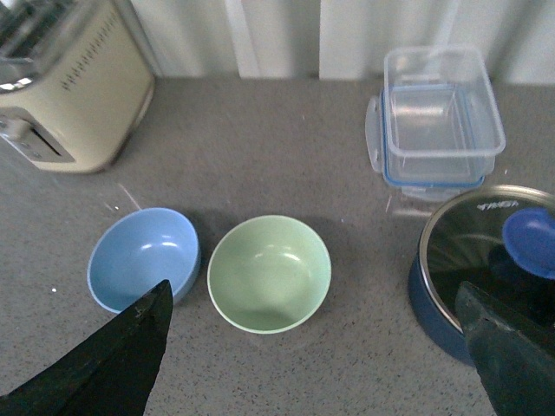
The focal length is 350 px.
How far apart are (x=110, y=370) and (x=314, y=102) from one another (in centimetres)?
53.0

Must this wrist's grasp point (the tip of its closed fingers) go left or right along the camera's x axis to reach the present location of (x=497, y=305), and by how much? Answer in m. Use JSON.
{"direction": "right", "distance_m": 0.048}

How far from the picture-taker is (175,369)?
380 mm

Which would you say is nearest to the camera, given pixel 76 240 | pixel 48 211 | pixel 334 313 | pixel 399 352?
pixel 399 352

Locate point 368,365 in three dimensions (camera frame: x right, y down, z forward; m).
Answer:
(0.093, 0.158, 0.355)

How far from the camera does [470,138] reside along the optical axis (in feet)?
1.43

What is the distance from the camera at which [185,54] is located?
60.6 centimetres

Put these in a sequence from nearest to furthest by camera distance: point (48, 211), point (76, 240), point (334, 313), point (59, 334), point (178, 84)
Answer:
point (334, 313), point (59, 334), point (76, 240), point (48, 211), point (178, 84)

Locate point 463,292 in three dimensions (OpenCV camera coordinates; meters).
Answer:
(0.053, 0.023, 0.097)

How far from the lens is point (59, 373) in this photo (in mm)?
64

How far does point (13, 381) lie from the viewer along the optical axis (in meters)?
0.40

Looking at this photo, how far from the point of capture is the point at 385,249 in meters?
0.41

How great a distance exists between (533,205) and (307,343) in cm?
25.6

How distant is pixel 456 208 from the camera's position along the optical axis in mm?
324

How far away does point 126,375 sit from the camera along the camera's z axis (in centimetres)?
7.6

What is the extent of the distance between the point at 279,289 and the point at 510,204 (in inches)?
9.88

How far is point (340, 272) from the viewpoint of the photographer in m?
0.41

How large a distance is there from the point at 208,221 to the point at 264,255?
0.10 m

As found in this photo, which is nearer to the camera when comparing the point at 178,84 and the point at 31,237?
the point at 31,237

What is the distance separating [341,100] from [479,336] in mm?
503

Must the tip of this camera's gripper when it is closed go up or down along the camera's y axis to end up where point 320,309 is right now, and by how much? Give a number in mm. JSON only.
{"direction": "down", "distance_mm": 88}

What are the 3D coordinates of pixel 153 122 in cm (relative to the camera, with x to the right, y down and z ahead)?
(-20.9, -15.1, 58.0)

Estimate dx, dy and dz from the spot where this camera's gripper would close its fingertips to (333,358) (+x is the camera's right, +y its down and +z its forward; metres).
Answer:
(0.051, 0.132, 0.263)

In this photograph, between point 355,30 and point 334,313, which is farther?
point 355,30

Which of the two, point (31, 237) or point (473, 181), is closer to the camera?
point (473, 181)

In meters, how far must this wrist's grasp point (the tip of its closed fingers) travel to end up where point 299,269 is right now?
0.32

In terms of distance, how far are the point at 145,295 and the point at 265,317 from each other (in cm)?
31.3
